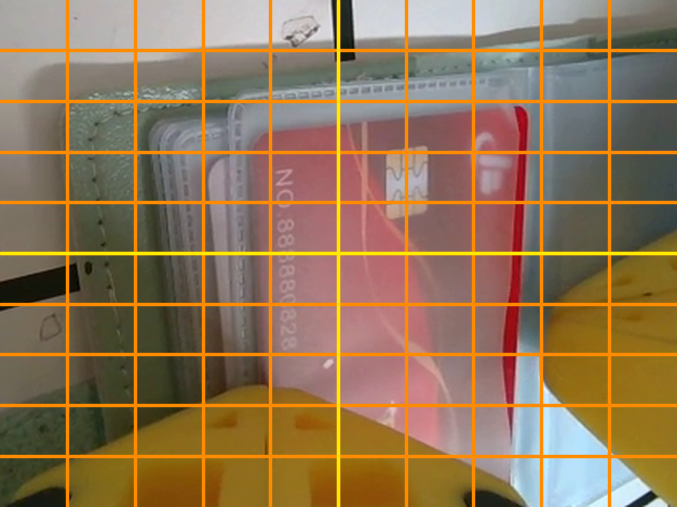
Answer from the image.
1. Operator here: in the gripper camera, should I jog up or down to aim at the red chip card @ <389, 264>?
up
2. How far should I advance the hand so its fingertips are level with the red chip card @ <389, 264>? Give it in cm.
1.6 centimetres
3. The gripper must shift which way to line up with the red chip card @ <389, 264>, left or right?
right
